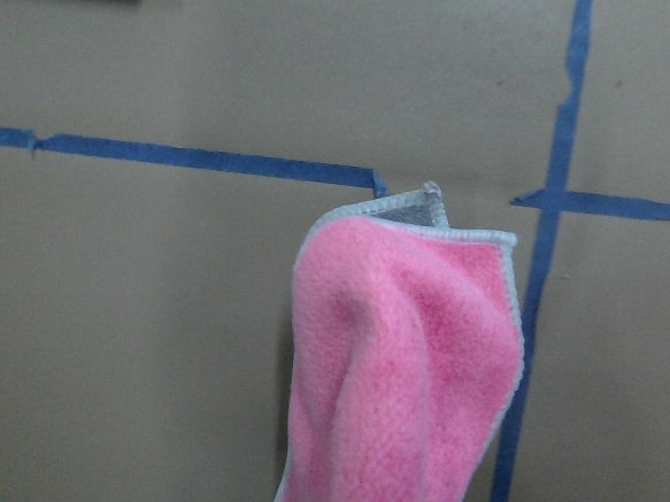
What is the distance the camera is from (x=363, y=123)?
0.263 m

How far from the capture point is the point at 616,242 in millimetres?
257

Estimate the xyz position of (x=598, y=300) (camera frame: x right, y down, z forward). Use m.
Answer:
(0.130, 0.024, 0.262)

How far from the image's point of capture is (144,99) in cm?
27.1

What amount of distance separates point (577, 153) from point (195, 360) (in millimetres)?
221

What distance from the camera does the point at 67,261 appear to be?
286 millimetres

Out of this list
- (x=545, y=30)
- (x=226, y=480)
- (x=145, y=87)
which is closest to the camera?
(x=545, y=30)

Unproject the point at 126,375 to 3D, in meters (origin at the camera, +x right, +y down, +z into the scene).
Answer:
(-0.113, 0.067, 0.291)

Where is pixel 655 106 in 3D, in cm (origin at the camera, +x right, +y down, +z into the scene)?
(15.2, -6.9, 24.8)

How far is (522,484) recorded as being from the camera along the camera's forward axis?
0.907 ft

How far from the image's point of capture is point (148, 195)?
10.93 inches

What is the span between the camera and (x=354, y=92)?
26.1cm

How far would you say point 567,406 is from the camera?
26.9cm

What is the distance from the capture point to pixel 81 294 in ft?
0.945

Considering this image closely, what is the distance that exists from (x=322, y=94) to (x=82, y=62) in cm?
12.5

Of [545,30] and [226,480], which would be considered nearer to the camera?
[545,30]

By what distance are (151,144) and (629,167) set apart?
0.237 metres

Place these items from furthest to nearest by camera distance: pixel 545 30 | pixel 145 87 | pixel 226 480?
pixel 226 480 > pixel 145 87 > pixel 545 30

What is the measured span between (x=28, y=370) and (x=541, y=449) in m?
0.279

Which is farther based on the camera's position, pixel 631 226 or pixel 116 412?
pixel 116 412

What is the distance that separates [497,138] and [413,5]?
7.6 centimetres

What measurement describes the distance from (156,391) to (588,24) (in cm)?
28.6

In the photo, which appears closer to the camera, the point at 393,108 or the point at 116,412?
the point at 393,108
